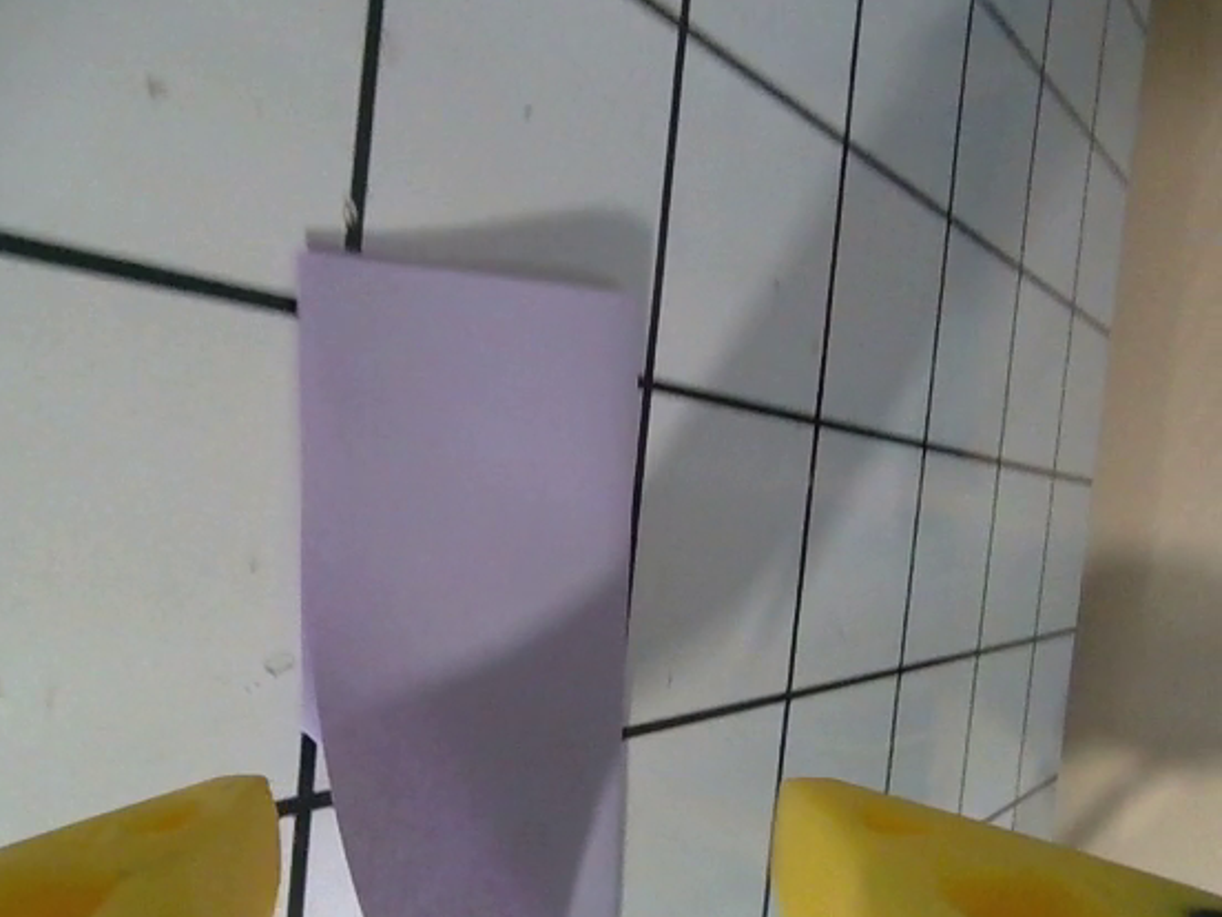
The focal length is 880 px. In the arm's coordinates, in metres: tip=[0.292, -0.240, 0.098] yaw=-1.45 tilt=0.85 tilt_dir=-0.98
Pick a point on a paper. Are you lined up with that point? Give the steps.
Paper: at (465, 399)
Going straight down, the gripper lands at: (162, 652)
Offset right in the image ≈ 0.072 m
Offset up in the image ≈ 0.045 m
Image right, in the arm's axes = (cos(yaw), sin(yaw)) = (cos(-1.45), sin(-1.45)) = (0.121, -0.993)
Image up, in the arm's axes = (-sin(yaw), cos(yaw)) = (0.993, 0.121)
Move = offset right × image right + offset up × image up = 0.072 × (0.121, -0.993) + 0.045 × (0.993, 0.121) = (0.053, -0.066) m
Goal = tip + move = (0.292, -0.240) + (0.053, -0.066) = (0.345, -0.306) m
Length of the move = √(0.053² + (-0.066)²) = 0.085 m
Lined up (within 0.02 m)? 0.085 ≥ 0.02, so no
